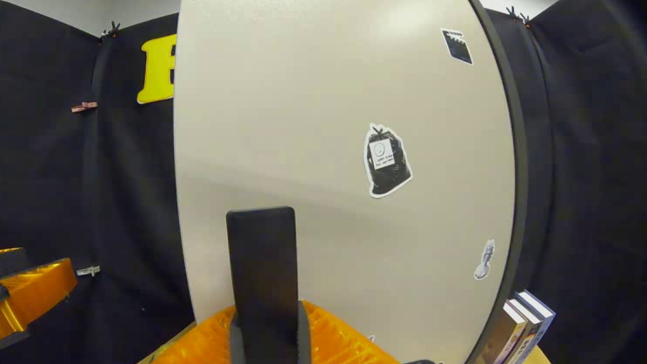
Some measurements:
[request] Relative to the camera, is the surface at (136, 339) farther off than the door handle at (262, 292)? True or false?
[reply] True
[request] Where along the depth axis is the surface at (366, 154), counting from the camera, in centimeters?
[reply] 17.6 cm
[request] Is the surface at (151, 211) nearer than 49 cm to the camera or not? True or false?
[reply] False
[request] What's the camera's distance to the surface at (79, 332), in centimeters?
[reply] 59.7 cm
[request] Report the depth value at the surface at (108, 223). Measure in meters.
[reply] 0.647 m
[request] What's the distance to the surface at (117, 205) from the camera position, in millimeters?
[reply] 656 mm
